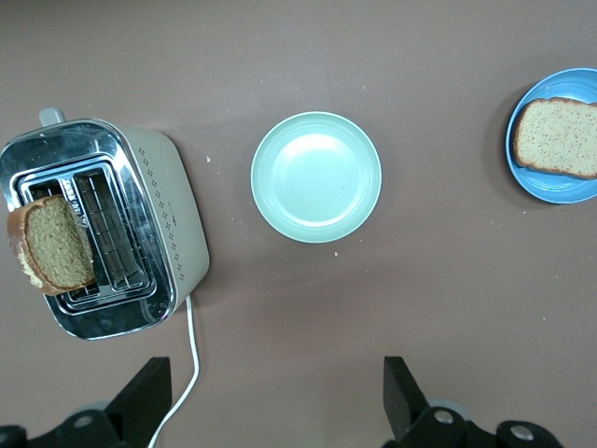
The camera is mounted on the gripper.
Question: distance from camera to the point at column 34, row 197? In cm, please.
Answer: 39.6 centimetres

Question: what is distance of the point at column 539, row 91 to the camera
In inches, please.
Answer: 21.5 inches

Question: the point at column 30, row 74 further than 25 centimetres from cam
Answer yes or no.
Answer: Yes

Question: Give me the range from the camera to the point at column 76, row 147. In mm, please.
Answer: 383 millimetres

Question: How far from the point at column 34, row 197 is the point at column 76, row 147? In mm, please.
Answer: 77 millimetres

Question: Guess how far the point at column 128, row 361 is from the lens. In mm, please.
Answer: 625 millimetres

